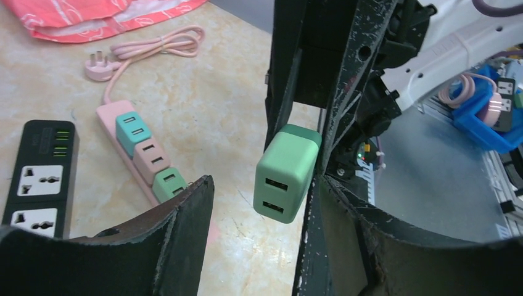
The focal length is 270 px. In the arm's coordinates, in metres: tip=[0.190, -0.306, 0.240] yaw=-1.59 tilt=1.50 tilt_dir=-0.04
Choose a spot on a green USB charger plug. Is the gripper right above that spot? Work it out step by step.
Green USB charger plug: at (287, 161)
Where the gripper would land: (265, 182)
Gap right in the picture ≈ 0.005 m
Gap up in the picture ≈ 0.003 m
Picture right, in the arm's axes = (cos(yaw), sin(yaw)) = (cos(-1.59), sin(-1.59)) = (-0.019, -1.000)
Picture up, in the arm's axes = (-sin(yaw), cos(yaw)) = (1.000, -0.019)
Move = gap right × picture right + gap up × picture up = 0.005 × (-0.019, -1.000) + 0.003 × (1.000, -0.019) = (0.003, -0.005) m
Target = tip + move = (0.190, -0.306) + (0.003, -0.005) = (0.193, -0.311) m
Distance to move = √(0.003² + (-0.005)²) = 0.006 m
Lined up (within 0.02 m)? 0.006 < 0.02, so yes
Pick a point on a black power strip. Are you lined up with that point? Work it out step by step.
Black power strip: at (39, 206)
Where the gripper would land: (265, 182)
Gap right in the picture ≈ -0.177 m
Gap up in the picture ≈ 0.036 m, ignoring height (the point only appears below the landing spot because of the viewpoint)
Picture right, in the arm's axes = (cos(yaw), sin(yaw)) = (cos(-1.59), sin(-1.59)) = (-0.019, -1.000)
Picture up, in the arm's axes = (-sin(yaw), cos(yaw)) = (1.000, -0.019)
Move = gap right × picture right + gap up × picture up = -0.177 × (-0.019, -1.000) + 0.036 × (1.000, -0.019) = (0.039, 0.176) m
Target = tip + move = (0.190, -0.306) + (0.039, 0.176) = (0.229, -0.130) m
Distance to move = √(0.039² + 0.176²) = 0.180 m
Lined up (within 0.02 m)? 0.180 ≥ 0.02, so no
